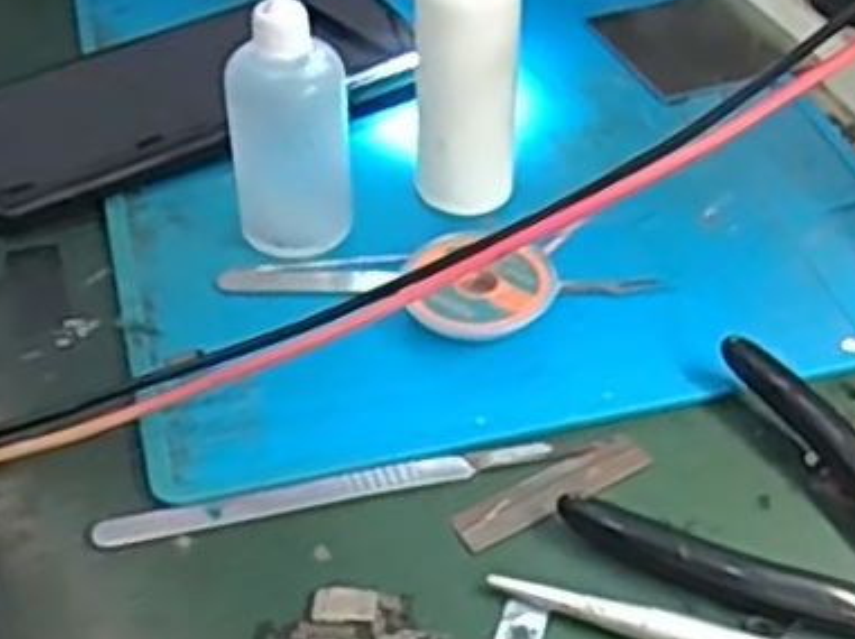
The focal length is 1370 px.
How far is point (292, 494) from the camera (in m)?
0.35
